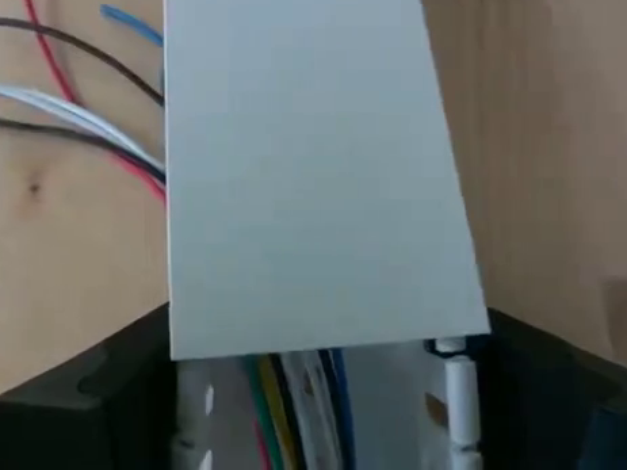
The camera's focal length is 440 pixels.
For a straight-on approach to the channel, what lateral and vertical repositioning does the gripper need first? Measure in centimetres. Go 0.6 cm left and 1.9 cm down.
how far sideways is the flat white cover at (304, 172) from the tool tip
Measure in centimetres. It's 0.5 cm left.
Depth to the flat white cover, please. Measure in centimetres. The camera is 8.1 cm from the flat white cover.
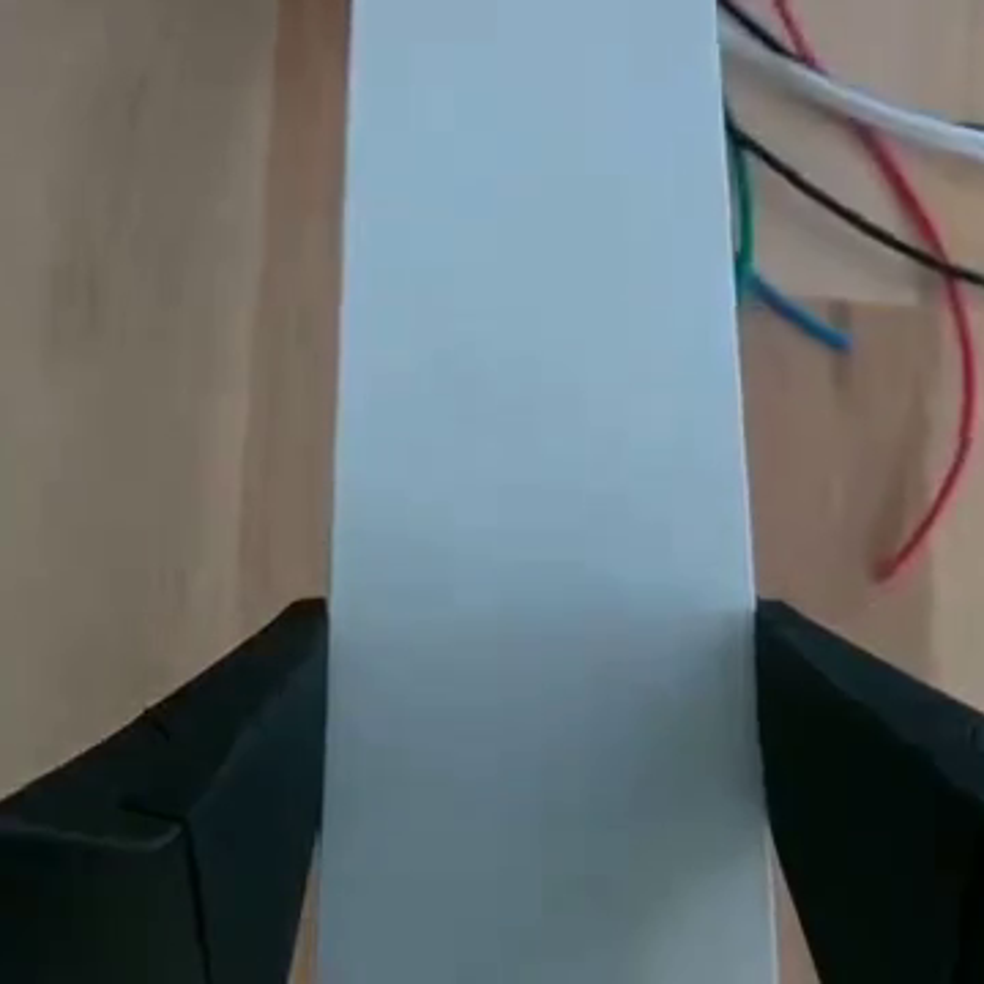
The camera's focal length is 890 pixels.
For a straight-on approach to the white cover strip at (534, 548), what lateral and vertical repositioning does the gripper need first? Measure in centimetres. Go 0.2 cm left and 1.5 cm up.
Depth to the white cover strip at (534, 548), please. Measure in centimetres. The camera is 10.0 cm from the white cover strip at (534, 548).
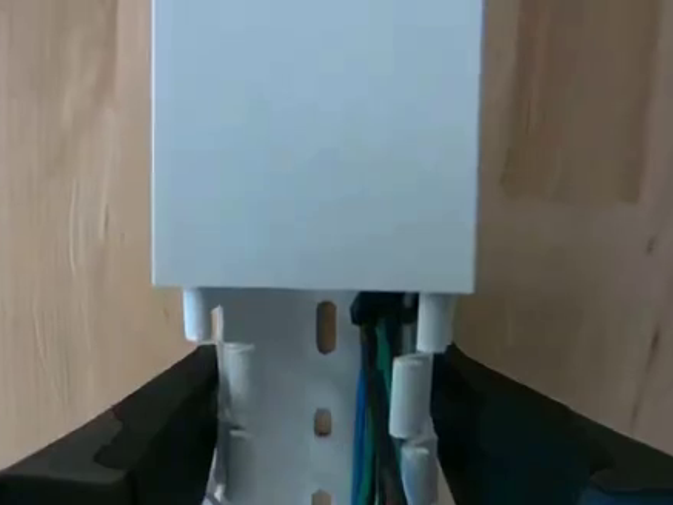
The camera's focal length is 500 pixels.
For a straight-on approach to the flat white lid at (314, 139), what lateral and vertical repositioning does the gripper need first? Measure in centimetres. Go 0.4 cm left and 5.0 cm up.
Depth to the flat white lid at (314, 139), please. Measure in centimetres. The camera is 7.4 cm from the flat white lid at (314, 139).
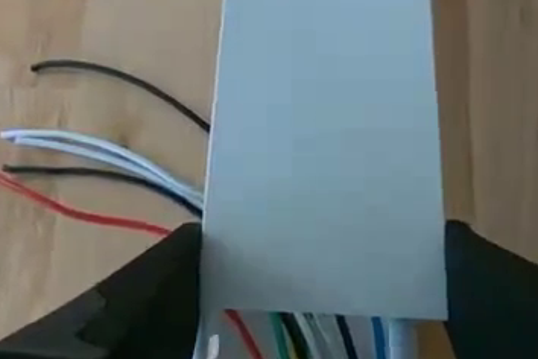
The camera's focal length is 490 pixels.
For a straight-on approach to the flat white cover strip, what lateral and vertical repositioning does the gripper need first? Measure in centimetres. Go 0.1 cm right and 3.2 cm up.
Depth to the flat white cover strip, please. Measure in centimetres. The camera is 10.5 cm from the flat white cover strip.
